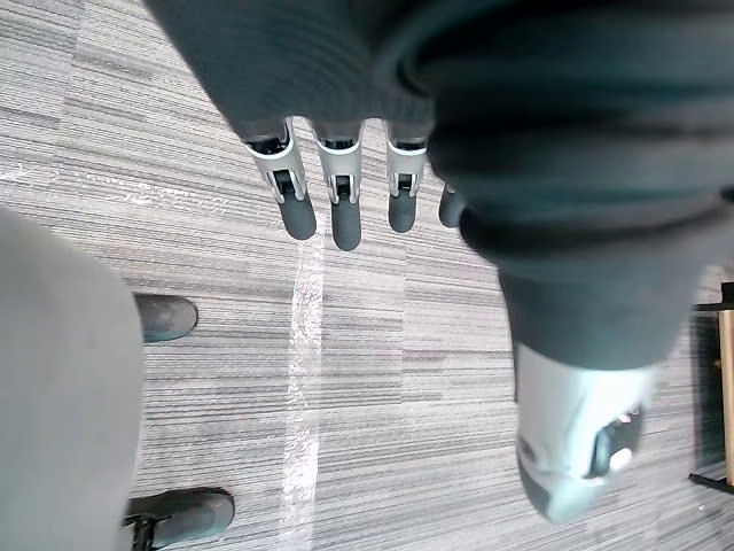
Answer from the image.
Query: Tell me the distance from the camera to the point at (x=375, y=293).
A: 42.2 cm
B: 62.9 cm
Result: B: 62.9 cm
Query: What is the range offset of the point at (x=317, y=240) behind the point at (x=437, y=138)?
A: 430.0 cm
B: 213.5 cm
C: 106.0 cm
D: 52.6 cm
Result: D: 52.6 cm
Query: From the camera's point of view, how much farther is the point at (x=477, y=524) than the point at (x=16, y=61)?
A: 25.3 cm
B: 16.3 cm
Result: A: 25.3 cm
